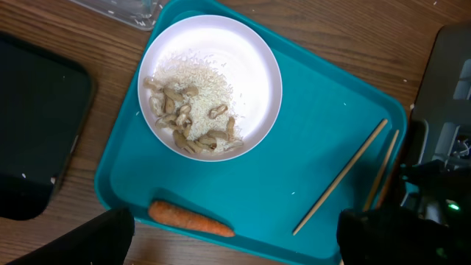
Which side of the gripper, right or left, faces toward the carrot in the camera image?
left
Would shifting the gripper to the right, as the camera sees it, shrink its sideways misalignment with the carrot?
no
